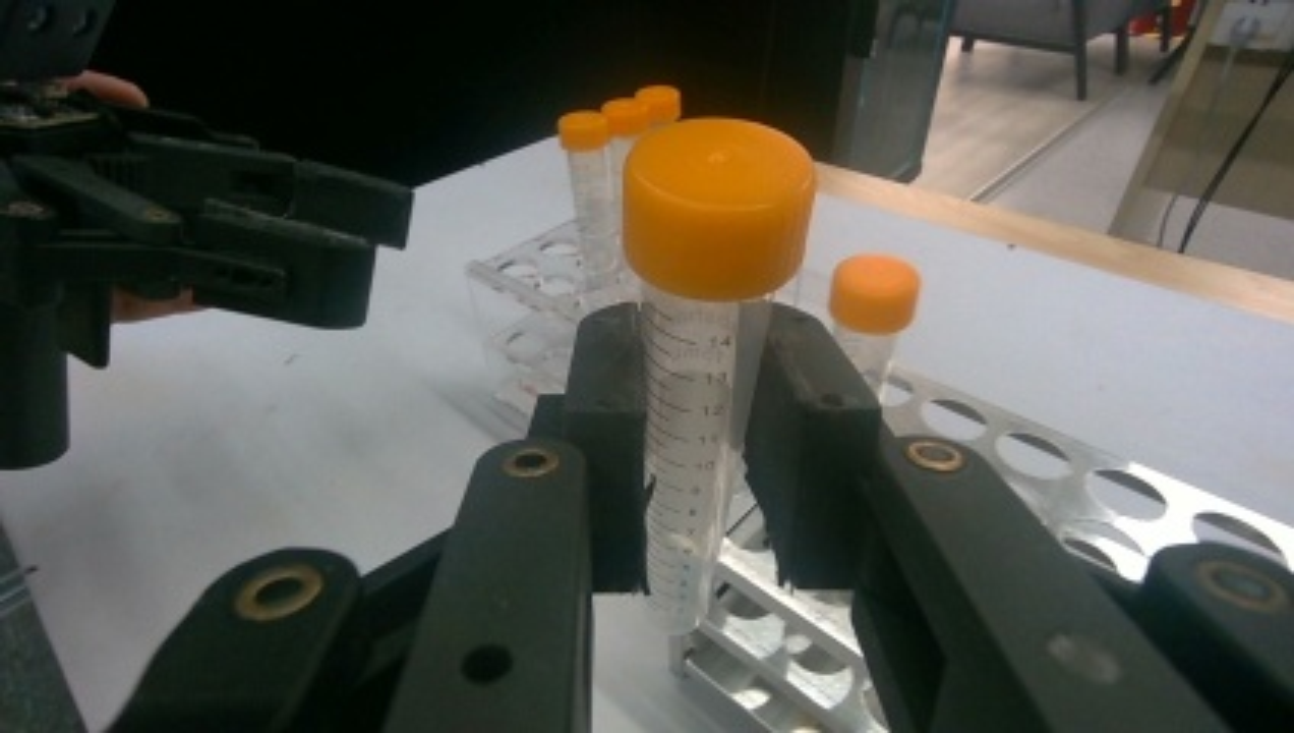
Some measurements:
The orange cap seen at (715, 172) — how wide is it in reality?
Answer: 1.8 centimeters
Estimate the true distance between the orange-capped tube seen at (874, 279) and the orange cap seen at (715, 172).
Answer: 10.9 centimeters
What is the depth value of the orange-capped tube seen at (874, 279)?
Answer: 15.9 centimeters
